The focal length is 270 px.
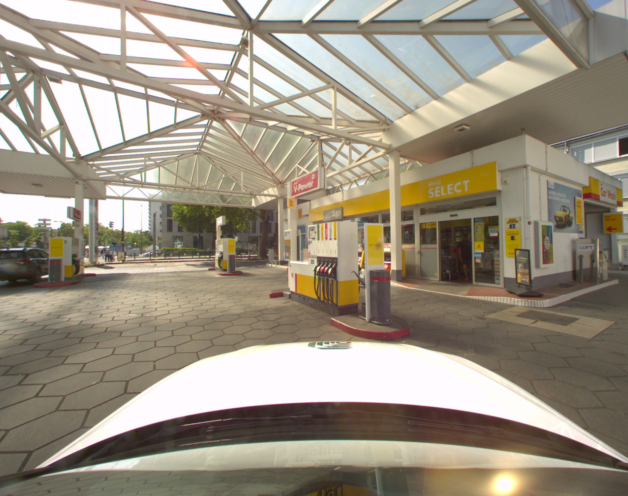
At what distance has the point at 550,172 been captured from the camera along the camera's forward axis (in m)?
7.57

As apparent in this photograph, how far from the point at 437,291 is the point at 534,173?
4.41 meters

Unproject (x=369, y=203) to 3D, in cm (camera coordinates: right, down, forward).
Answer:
(254, -202, 1195)

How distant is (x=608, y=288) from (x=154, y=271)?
2137cm

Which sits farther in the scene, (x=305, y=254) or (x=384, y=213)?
(x=384, y=213)

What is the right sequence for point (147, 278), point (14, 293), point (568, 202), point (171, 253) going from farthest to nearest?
1. point (171, 253)
2. point (147, 278)
3. point (14, 293)
4. point (568, 202)

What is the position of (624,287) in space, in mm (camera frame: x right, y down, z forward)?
(9963, 1250, 8092)

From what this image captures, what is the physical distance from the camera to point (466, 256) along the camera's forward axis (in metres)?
9.43

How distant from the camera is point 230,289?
370 inches

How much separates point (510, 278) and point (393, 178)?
4963 millimetres

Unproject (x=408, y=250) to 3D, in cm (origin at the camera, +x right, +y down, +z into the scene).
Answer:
(382, 11, 1047)

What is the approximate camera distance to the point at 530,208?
7.02 m

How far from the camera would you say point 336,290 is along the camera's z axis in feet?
17.8

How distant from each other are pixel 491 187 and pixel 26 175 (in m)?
19.4

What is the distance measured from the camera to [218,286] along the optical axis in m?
9.96

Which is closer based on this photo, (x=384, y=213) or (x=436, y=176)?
(x=436, y=176)

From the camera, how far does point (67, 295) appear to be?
29.2 ft

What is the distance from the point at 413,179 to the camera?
32.6 ft

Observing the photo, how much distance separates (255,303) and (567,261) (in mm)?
10305

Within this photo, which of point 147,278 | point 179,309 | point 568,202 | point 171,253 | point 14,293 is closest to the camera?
point 179,309

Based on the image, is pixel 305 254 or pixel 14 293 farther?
pixel 14 293

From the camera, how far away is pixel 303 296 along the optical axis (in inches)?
264

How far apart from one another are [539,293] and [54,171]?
19.9 m
